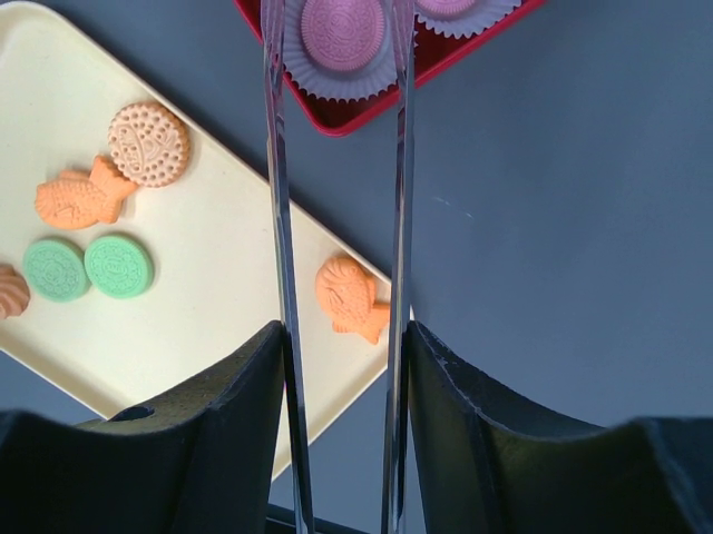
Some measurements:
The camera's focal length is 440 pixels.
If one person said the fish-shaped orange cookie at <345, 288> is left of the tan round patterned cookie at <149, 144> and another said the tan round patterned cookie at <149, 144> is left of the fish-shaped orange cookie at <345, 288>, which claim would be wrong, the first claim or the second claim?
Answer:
the first claim
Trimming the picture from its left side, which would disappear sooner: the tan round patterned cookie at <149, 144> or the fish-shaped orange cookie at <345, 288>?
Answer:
the tan round patterned cookie
